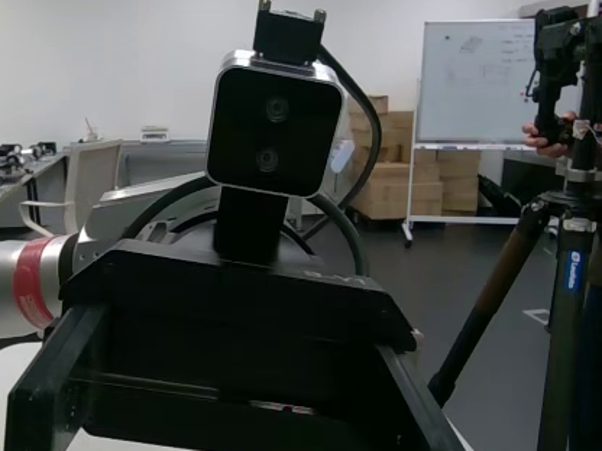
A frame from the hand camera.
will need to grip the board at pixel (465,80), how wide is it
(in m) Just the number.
0.80
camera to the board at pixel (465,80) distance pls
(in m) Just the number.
4.31
